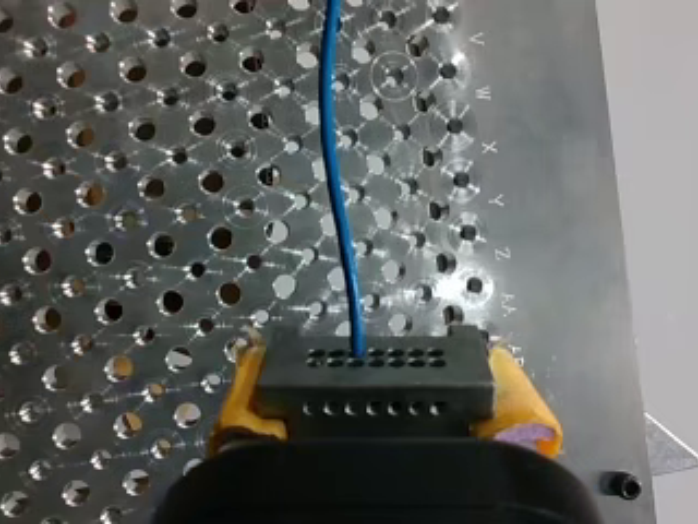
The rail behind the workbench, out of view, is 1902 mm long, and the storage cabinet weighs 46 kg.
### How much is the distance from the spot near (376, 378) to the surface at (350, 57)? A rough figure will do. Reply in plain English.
distance from the spot near (376, 378) to the surface at (350, 57) is roughly 16 cm

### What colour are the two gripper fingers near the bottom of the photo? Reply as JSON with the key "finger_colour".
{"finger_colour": "orange-yellow"}

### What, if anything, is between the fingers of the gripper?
A dark grey block with rows of small holes is between the fingers.

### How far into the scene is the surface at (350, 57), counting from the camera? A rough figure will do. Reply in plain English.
The distance from the camera to the surface at (350, 57) is 24 cm.

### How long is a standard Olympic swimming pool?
A standard Olympic swimming pool is 50 metres long.

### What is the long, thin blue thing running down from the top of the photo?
It looks like a blue cable or wire.

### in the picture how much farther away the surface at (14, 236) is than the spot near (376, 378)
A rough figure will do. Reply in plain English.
The additional distance from the camera to the surface at (14, 236), beyond the spot near (376, 378), is 11 cm.

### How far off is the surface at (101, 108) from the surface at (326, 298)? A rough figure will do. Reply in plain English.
The vector from the surface at (326, 298) to the surface at (101, 108) has a length of 10 cm.

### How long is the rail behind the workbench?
1902 mm

